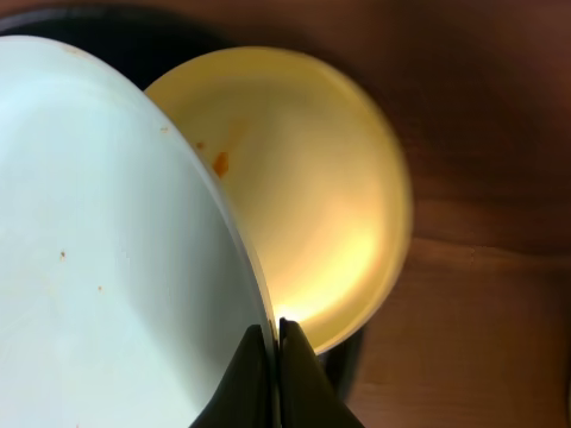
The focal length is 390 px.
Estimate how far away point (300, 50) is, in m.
0.270
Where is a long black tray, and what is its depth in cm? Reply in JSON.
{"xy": [140, 39], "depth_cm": 26.4}
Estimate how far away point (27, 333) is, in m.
0.149
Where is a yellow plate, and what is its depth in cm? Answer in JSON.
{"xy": [283, 125], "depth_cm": 24.7}
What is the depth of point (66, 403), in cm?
14.7
